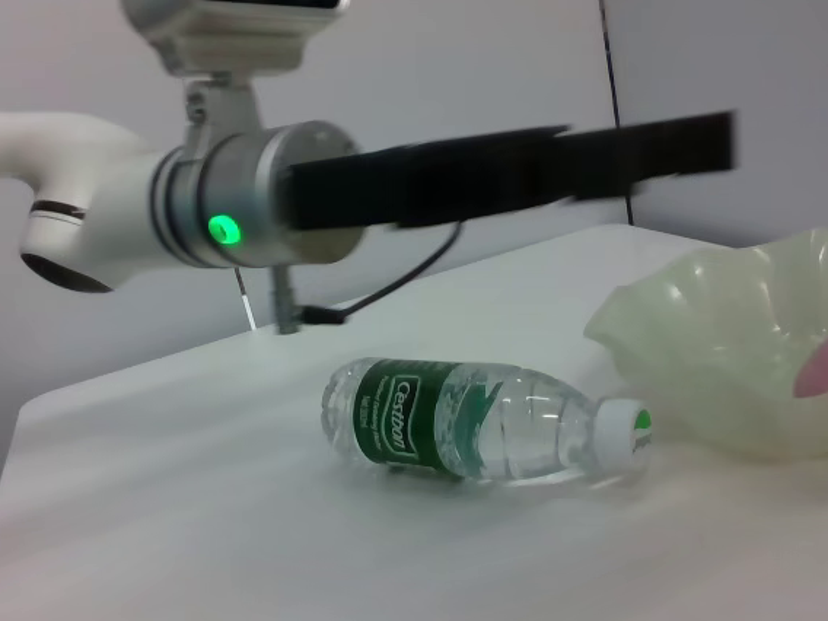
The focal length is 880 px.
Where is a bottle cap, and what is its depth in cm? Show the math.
Location: (623, 436)
Opposite edges: (621, 400), (621, 474)
Size in the image = 474 - 400 = 74 px
Actual size ~ 3.4 cm
Distance = focal length * actual size / size in the image = 880 * 3.4 / 74 = 40.4 cm
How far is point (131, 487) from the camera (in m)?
0.559
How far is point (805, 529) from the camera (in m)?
0.367
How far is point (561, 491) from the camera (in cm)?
43.9
